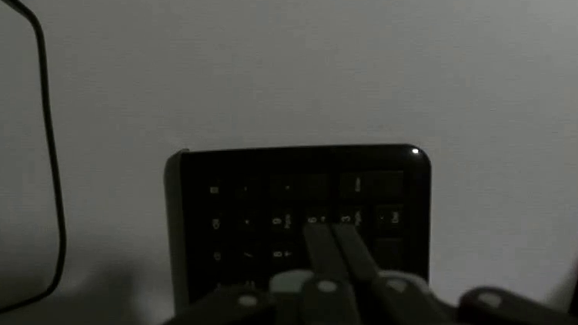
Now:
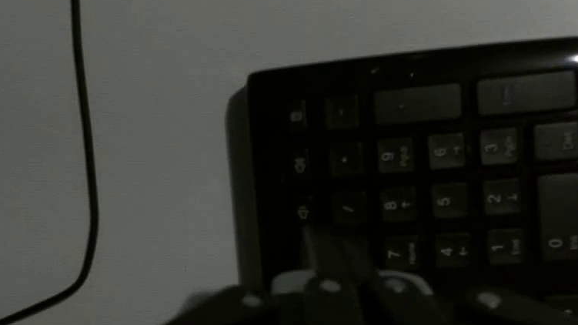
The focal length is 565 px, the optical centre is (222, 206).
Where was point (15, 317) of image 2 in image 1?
[1, 310]
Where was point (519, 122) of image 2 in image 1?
[365, 202]
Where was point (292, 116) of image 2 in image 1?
[211, 189]
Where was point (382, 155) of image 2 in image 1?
[273, 220]
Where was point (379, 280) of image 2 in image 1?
on the gripper
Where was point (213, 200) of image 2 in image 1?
[154, 233]
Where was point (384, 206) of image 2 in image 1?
[273, 254]
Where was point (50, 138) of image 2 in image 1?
[25, 178]
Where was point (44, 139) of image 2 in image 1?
[20, 178]
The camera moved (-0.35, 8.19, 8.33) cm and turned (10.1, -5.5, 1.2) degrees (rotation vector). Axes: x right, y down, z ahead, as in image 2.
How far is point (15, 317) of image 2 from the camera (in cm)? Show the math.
Match in image 1: (1, 310)
Lens distortion: small
With the camera's turn undone = (1, 310) rotated by (-10.1, 5.5, -1.2) degrees = (56, 417)
Parallax in y = 417 − 317 = 100 px
Pixels from centre = 417 − 206 = 211 px
Depth = (focal length × move down − pixels from centre × move ahead) / parallax = (565 × 8.19 − 211 × 8.33) / 100 = (4627.35 − 1757.63) / 100 = 2869.72 / 100 = 28.7 cm
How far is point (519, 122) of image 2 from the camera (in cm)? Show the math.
Match in image 1: (365, 202)
Lens distortion: small
With the camera's turn undone = (365, 202) rotated by (-10.1, 5.5, -1.2) degrees = (428, 300)
Parallax in y = 300 − 122 = 178 px
Pixels from centre = 300 − 206 = 94 px
Depth = (focal length × move down − pixels from centre × move ahead) / parallax = (565 × 8.19 − 94 × 8.33) / 178 = (4627.35 − 783.02) / 178 = 3844.33 / 178 = 21.6 cm
